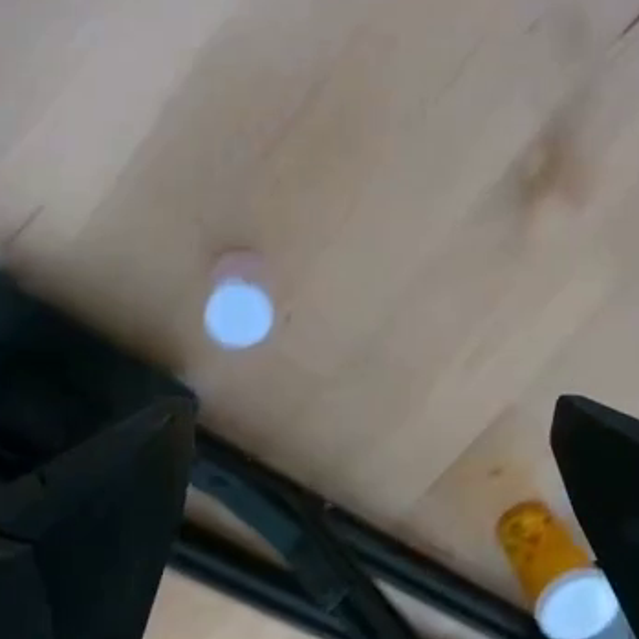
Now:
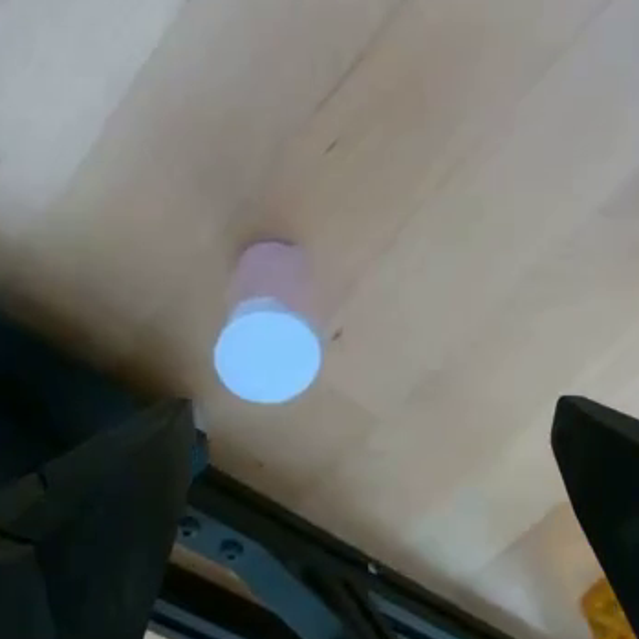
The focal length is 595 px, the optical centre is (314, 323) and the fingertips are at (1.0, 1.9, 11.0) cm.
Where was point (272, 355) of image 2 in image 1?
[242, 334]
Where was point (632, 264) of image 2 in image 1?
[491, 258]
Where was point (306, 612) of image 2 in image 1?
[285, 538]
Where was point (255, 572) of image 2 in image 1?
[238, 500]
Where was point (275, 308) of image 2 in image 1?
[242, 298]
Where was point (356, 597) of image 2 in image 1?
[321, 527]
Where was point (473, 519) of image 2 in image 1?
[406, 460]
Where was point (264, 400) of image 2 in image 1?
[238, 367]
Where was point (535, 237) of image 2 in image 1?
[421, 241]
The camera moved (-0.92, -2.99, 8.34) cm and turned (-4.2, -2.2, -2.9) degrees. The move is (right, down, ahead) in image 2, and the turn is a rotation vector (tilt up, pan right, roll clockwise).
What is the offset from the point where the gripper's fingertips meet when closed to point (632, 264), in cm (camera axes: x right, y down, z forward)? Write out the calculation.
Match in image 1: (491, 258)
Lens distortion: small
Corrected for the turn = (491, 258) rotated by (4.2, 2.2, 2.9) degrees = (522, 222)
Parallax in x = 522 − 632 = -110 px
Pixels from centre = 522 − 314 = 208 px
Depth = (focal length × move right − pixels from centre × move ahead) / parallax = (595 × (-0.92) − 208 × 8.34) / (-110) = (-547.4 − 1734.72) / (-110) = -2282.12 / (-110) = 20.7 cm
Right of the camera = (x − centre x) × depth / focal length = (632 − 314) × 20.7 / 595 = 11.1 cm
Down from the camera = (y − centre y) × depth / focal length = (264 − 323) × 20.7 / 595 = -2.1 cm
Offset = (right, down, depth) − fingertips = (11.1, -2.1, 20.7) − (1.0, 1.9, 11.0) = (10.1, -4.0, 9.7) cm
Between the fingers? no
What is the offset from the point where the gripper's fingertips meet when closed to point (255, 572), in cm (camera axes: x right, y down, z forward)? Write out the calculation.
Match in image 1: (238, 500)
Lens distortion: small
Corrected for the turn = (238, 500) rotated by (4.2, 2.2, 2.9) degrees = (255, 449)
Parallax in y = 449 − 572 = -123 px
Pixels from centre = 449 − 323 = 126 px
Depth = (focal length × move down − pixels from centre × move ahead) / parallax = (595 × (-2.99) − 126 × 8.34) / (-123) = (-1779.05 − 1050.84) / (-123) = -2829.89 / (-123) = 23.0 cm
Right of the camera = (x − centre x) × depth / focal length = (255 − 314) × 23.0 / 595 = -2.3 cm
Down from the camera = (y − centre y) × depth / focal length = (572 − 323) × 23.0 / 595 = 9.6 cm
Offset = (right, down, depth) − fingertips = (-2.3, 9.6, 23.0) − (1.0, 1.9, 11.0) = (-3.3, 7.7, 12.0) cm
Between the fingers? no
